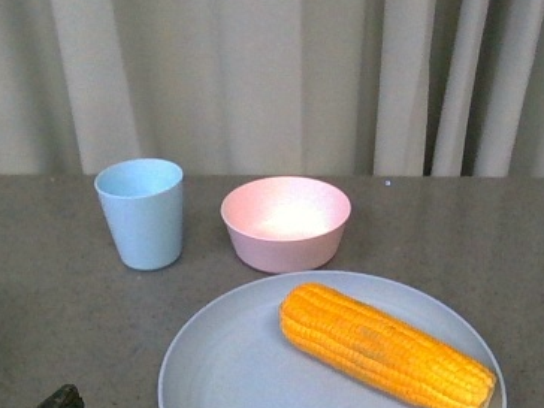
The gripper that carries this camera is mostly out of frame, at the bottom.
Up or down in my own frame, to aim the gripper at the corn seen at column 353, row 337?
down
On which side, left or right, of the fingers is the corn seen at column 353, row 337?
right
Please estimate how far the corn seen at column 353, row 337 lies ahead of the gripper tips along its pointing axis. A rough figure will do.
roughly 25 centimeters
